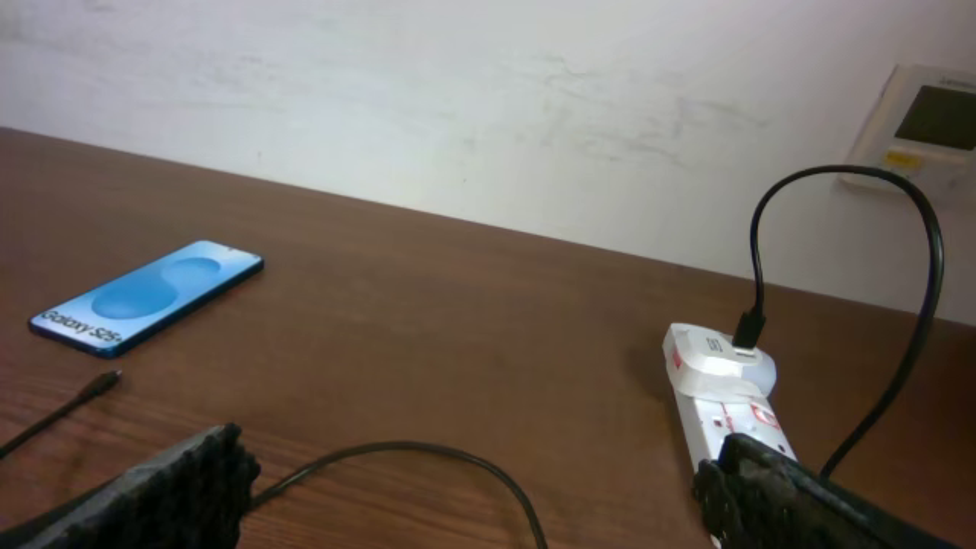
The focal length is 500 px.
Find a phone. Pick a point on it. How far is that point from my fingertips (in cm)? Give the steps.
Where the fingertips would meet: at (482, 455), depth: about 9.5 cm
Phone: at (107, 321), depth: about 35.1 cm
Ahead = object depth - fingertip depth = 35.1 - 9.5 = 25.6 cm
Right of the fingertips: about -26.9 cm
Down from the fingertips: about -0.1 cm
Distance = sqrt(ahead^2 + right^2 + down^2) = sqrt(25.6^2 + (-26.9)^2 + (-0.1)^2) = 37.1 cm
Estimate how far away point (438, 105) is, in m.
0.575
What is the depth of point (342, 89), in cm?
58.0
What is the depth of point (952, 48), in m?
0.482
